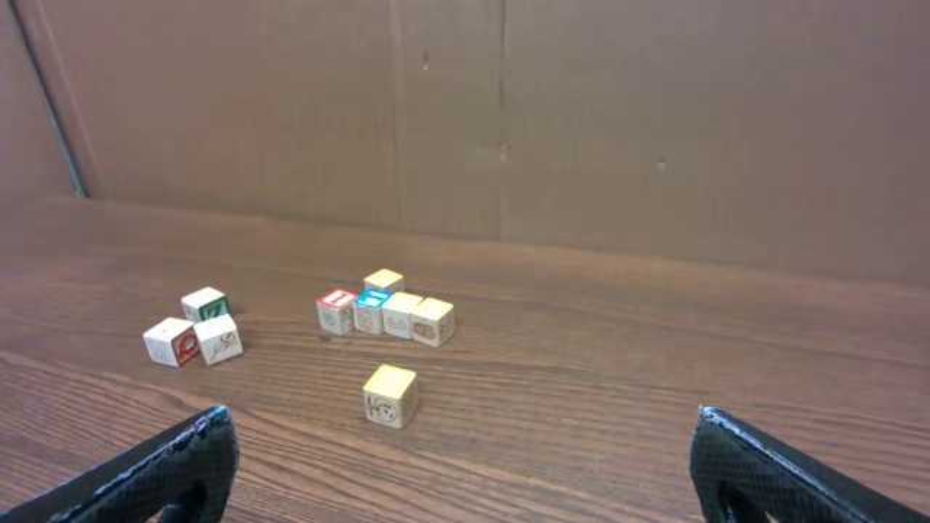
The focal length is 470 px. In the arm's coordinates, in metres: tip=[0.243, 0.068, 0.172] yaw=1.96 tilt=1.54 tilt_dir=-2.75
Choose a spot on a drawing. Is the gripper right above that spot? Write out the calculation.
Drawing: pixel (382, 411)
Where the gripper would land: below the image
Error right in the image ≈ -0.062 m
Error up in the image ≈ 0.187 m
Image right, in the arm's axes = (cos(yaw), sin(yaw)) = (cos(1.96), sin(1.96)) = (-0.379, 0.925)
Image up, in the arm's axes = (-sin(yaw), cos(yaw)) = (-0.925, -0.379)
Move = error right × image right + error up × image up = -0.062 × (-0.379, 0.925) + 0.187 × (-0.925, -0.379) = (-0.149, -0.128) m
New position = tip + move = (0.243, 0.068) + (-0.149, -0.128) = (0.094, -0.060) m
Distance to move = √((-0.149)² + (-0.128)²) = 0.196 m
Lined up (within 0.02 m)? 0.196 ≥ 0.02, so no
